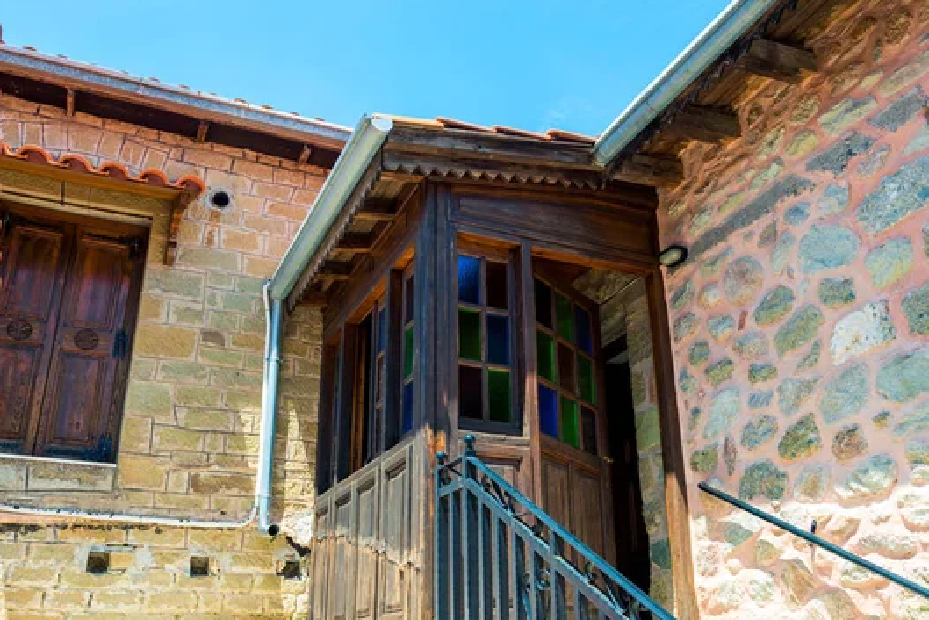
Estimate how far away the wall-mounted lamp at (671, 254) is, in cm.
484.8
